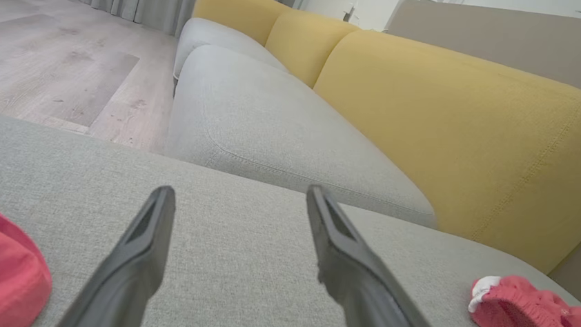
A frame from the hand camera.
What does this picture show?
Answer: It shows a close view along a grey and yellow sofa, with two gripper fingers in front and red items at either side.
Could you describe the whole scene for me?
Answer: Two dark gripper fingers reach over a grey sofa seat, with more grey cushions and a yellow backrest stretching away behind. Red items lie at the left and right edges of the view. In the background there is a wood-look floor and part of a grey curtain.
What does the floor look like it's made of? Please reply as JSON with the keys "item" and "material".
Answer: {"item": "floor", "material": "wood or wood-look planks"}
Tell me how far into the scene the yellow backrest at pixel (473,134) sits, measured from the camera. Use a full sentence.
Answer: Looking through the camera, the yellow backrest at pixel (473,134) is about 83.1 cm away.
